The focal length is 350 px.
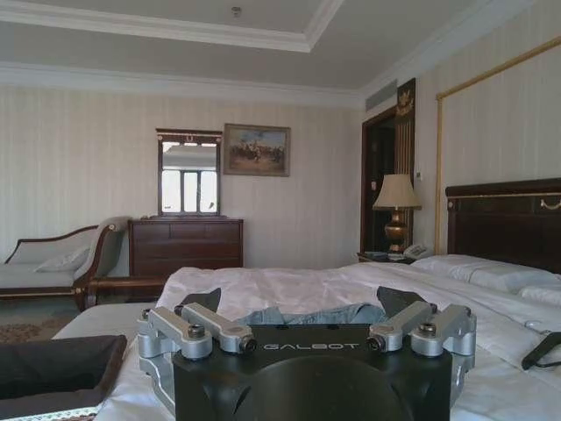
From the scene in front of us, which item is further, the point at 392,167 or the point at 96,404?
the point at 392,167

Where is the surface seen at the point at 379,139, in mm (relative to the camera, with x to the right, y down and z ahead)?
(1195, -927, 4208)

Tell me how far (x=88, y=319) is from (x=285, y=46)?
8.879 feet

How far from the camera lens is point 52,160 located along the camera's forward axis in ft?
11.872

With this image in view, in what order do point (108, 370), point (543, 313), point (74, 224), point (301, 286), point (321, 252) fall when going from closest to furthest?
point (108, 370) < point (543, 313) < point (301, 286) < point (74, 224) < point (321, 252)

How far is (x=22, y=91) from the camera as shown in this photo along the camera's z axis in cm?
353.9

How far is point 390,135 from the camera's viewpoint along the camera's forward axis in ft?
13.312

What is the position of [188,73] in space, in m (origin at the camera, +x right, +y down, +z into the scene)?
(-1.004, -1.528, 3.707)

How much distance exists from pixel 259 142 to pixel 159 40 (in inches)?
59.52

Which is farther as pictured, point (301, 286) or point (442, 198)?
point (442, 198)

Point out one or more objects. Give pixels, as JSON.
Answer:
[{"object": "clothes", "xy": [314, 317]}, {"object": "hanger", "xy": [543, 346]}]

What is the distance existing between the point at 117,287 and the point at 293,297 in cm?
115.4

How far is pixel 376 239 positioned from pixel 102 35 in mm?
3521

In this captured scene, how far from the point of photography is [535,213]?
1.981 meters

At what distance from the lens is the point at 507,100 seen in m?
2.222

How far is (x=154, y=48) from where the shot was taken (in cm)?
312.5

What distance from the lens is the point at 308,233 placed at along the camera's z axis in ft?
13.946

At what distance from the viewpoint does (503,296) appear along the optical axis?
1.300 m
